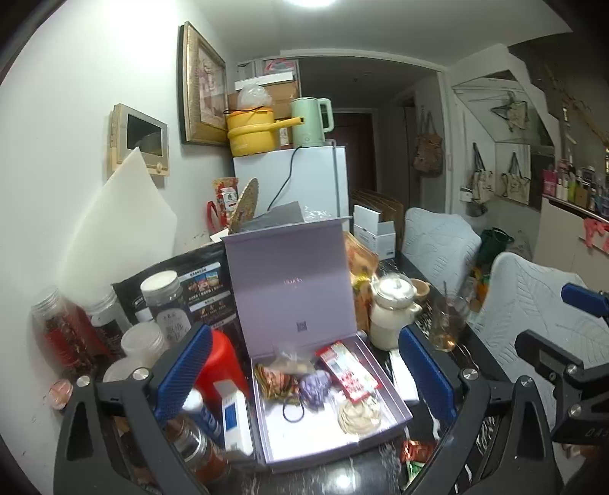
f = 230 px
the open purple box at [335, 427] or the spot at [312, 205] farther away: The spot at [312, 205].
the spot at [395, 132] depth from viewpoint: 112.1 in.
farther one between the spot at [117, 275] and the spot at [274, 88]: The spot at [274, 88].
